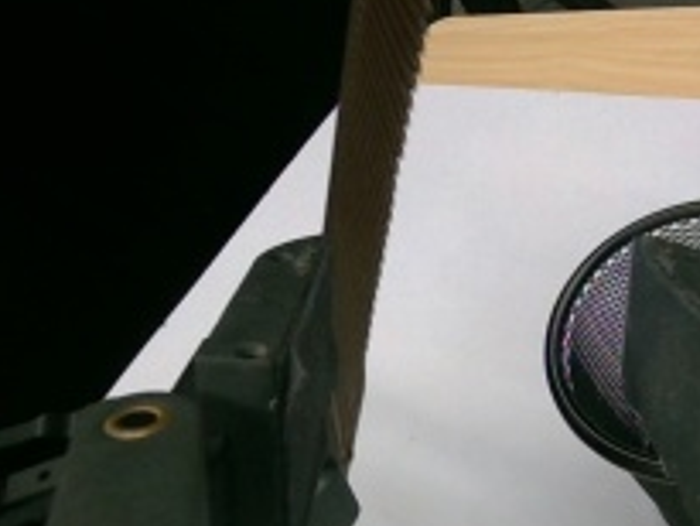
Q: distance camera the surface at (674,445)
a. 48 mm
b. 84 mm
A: b. 84 mm
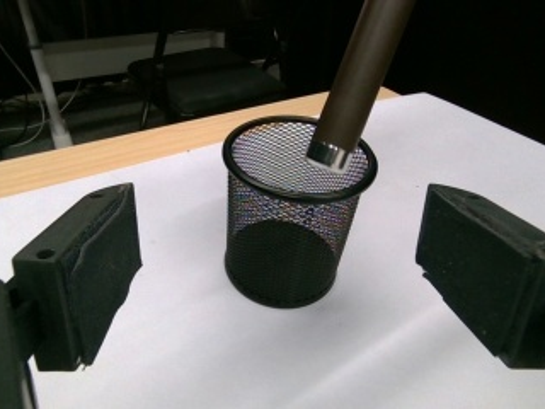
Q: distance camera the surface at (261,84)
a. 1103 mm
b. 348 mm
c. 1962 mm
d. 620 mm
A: a. 1103 mm
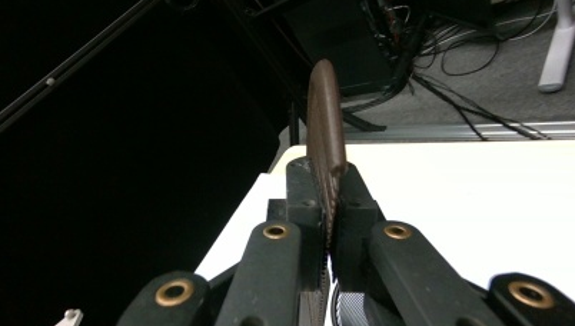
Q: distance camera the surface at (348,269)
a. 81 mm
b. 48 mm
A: a. 81 mm
